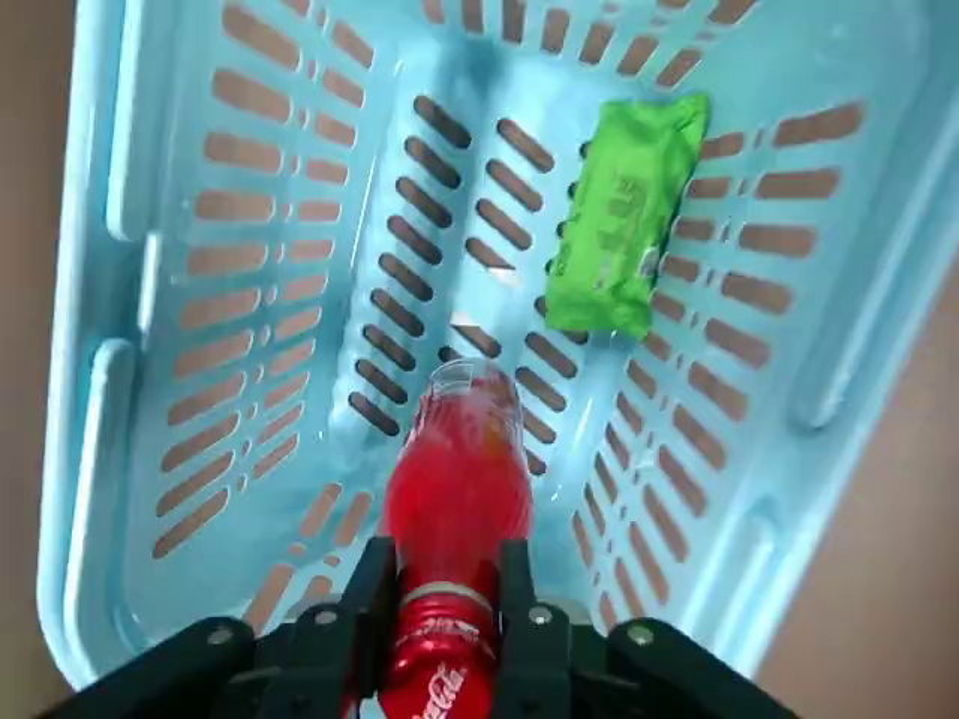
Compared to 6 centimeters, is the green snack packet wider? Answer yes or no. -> No.
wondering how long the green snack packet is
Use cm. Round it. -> 12
